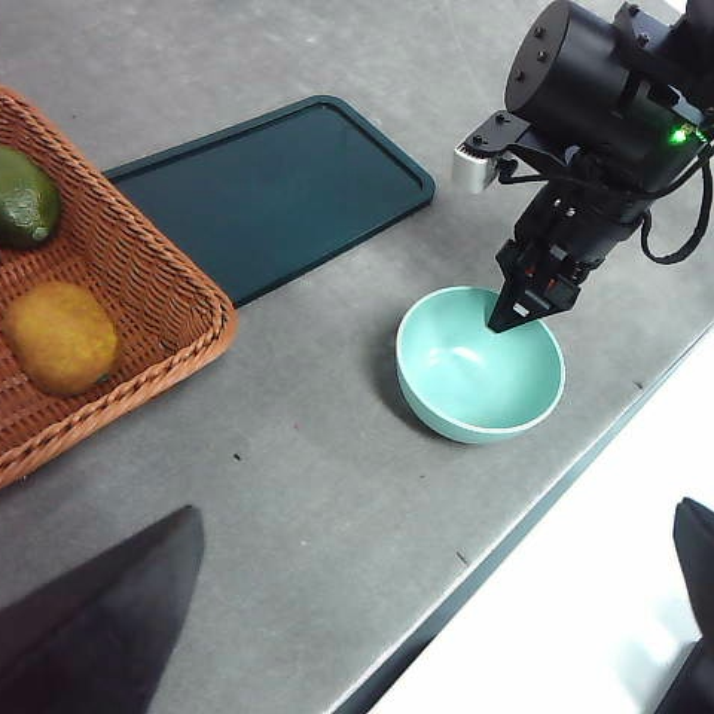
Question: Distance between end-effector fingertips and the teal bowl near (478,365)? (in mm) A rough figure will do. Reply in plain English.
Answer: I'd put it at 392 millimeters.

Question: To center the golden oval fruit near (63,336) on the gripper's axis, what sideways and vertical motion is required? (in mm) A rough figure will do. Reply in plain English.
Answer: The alignment correction needed for the golden oval fruit near (63,336) in the tool frame is 220 millimeters to the left and 55 millimeters down.

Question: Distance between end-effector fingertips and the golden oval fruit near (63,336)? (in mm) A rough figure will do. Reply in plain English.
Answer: I'd put it at 350 millimeters.

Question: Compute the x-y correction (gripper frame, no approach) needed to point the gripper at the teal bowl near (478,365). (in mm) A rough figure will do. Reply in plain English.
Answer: In gripper coordinates, pointing the fingers straight at the teal bowl near (478,365) calls for a shift of 27 millimeters to the right and 114 millimeters down.

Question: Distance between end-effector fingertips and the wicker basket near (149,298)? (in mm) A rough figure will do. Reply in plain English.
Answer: I'd put it at 386 millimeters.

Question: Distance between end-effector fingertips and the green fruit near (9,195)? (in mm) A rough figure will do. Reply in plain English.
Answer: I'd put it at 441 millimeters.

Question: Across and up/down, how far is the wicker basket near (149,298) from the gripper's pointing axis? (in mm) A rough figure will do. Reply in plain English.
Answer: It's 195 millimeters to the left and 49 millimeters down in the gripper's frame.

